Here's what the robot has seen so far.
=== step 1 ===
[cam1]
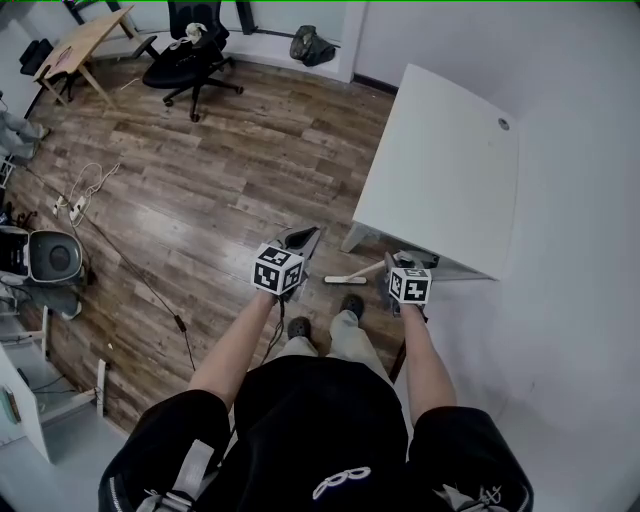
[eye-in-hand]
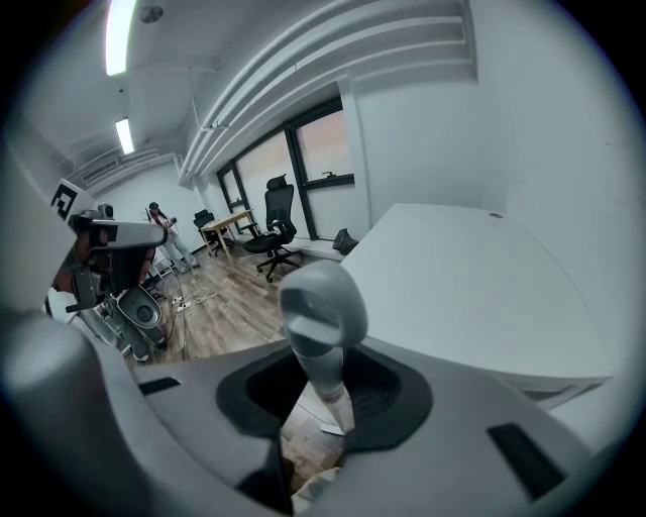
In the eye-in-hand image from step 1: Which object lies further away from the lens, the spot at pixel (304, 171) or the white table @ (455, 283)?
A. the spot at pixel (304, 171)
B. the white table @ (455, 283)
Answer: A
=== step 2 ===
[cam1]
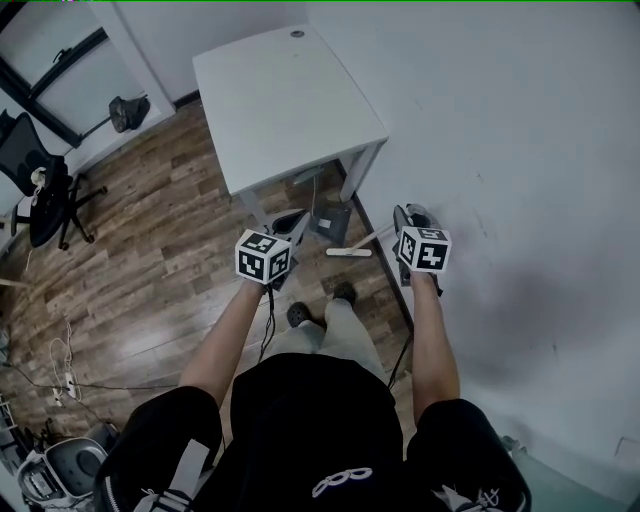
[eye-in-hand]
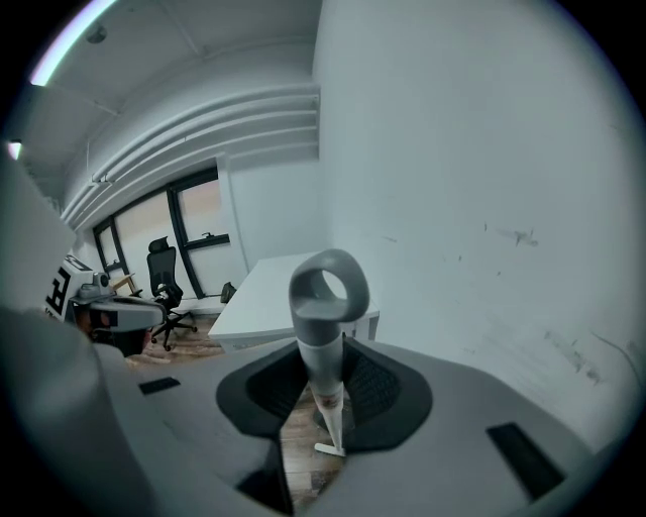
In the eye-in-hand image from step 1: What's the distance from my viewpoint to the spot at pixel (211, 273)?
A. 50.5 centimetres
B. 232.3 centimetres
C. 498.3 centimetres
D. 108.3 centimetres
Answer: B
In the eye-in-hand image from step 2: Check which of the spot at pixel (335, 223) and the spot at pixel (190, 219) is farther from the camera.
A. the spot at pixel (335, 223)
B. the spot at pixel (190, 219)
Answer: B
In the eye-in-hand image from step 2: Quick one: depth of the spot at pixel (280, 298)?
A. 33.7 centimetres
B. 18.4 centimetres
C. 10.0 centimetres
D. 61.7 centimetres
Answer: D
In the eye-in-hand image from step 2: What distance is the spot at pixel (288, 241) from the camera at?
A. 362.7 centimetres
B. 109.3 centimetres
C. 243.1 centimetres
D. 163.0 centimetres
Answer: D
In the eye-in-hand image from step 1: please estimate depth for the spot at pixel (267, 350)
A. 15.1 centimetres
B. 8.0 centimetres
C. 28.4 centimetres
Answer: B
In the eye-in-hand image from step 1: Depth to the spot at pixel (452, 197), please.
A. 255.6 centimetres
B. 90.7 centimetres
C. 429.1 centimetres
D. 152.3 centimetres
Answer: B
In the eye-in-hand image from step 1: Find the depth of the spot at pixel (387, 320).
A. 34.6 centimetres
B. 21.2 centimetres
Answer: B
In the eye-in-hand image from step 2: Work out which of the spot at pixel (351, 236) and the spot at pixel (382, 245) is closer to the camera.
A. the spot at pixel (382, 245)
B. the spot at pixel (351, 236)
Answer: A
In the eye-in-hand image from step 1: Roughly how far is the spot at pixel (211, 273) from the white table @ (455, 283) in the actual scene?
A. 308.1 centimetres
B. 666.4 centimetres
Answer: A
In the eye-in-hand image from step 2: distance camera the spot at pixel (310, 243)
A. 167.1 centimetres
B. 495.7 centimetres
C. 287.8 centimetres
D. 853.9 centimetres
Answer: A
